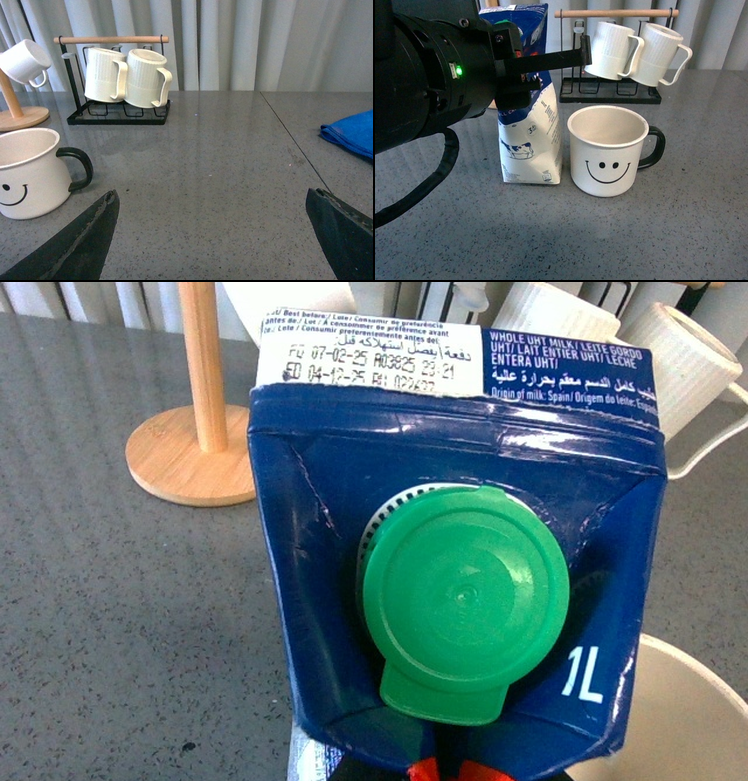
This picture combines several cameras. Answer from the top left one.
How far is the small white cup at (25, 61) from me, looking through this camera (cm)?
47.2 cm.

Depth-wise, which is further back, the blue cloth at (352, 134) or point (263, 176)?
The blue cloth at (352, 134).

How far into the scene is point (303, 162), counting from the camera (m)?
0.390 m.

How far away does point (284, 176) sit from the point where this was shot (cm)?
36.1 cm.

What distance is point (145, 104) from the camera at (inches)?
18.9 in.

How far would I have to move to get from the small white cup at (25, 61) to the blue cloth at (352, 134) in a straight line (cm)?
65.8 cm.

